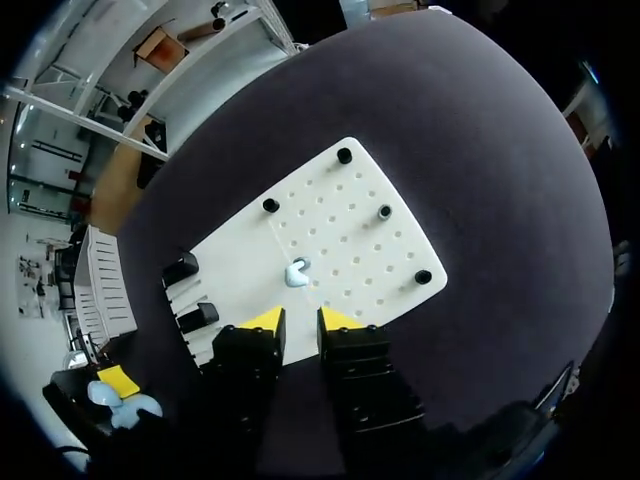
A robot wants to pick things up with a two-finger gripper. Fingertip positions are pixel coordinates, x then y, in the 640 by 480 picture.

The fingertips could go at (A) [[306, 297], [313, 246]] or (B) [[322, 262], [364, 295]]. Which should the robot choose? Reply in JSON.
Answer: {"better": "A", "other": "slips"}

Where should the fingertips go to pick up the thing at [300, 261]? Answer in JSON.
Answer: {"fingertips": [[284, 270], [328, 270]]}

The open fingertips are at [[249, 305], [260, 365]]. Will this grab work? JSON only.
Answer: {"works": false, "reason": "misses"}

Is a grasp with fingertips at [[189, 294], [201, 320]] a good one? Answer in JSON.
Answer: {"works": false, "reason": "misses"}

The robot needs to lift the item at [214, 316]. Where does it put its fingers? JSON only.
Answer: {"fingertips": [[215, 280], [219, 338]]}

